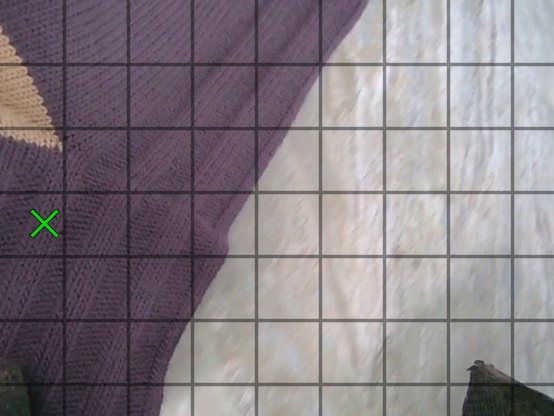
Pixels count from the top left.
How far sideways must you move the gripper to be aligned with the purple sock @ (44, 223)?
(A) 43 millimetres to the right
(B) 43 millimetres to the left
(B) 43 millimetres to the left
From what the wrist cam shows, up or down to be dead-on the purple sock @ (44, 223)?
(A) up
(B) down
(A) up
